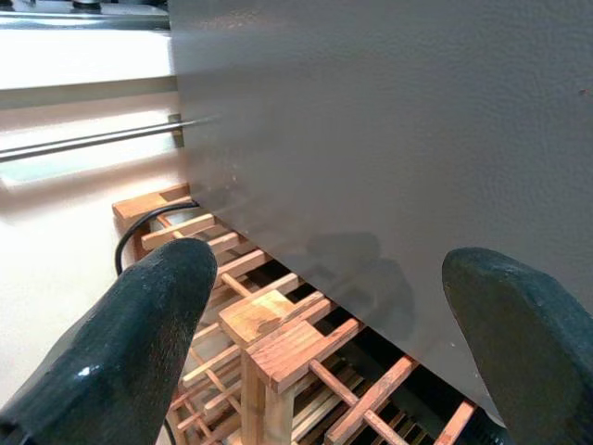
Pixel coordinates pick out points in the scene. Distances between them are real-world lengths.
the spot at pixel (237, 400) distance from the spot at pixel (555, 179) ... 40.7 cm
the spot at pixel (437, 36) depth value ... 17.1 cm
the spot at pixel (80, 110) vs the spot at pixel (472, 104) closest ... the spot at pixel (472, 104)
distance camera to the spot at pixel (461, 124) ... 17.7 cm
